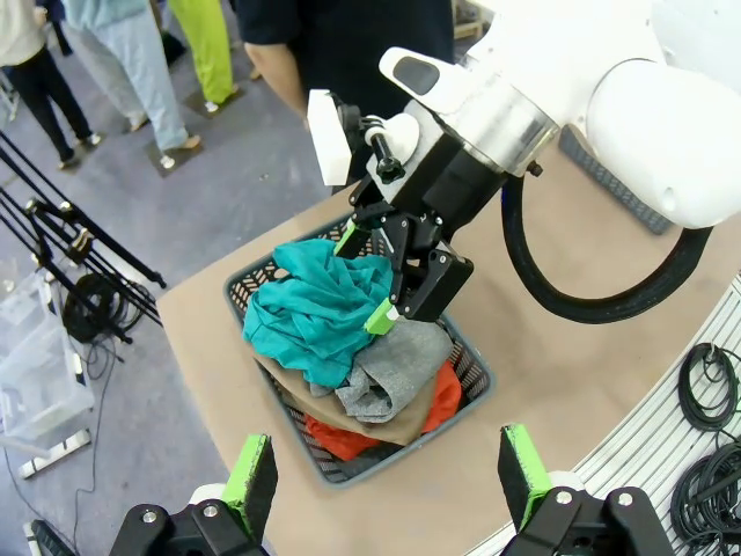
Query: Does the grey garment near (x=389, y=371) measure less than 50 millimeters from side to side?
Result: No
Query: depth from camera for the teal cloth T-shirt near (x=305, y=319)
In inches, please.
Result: Around 15.7 inches
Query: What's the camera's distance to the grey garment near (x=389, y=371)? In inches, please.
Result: Around 16.3 inches
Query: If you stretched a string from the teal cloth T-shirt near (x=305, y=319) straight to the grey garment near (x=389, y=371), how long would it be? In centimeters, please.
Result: Around 10.0 centimeters
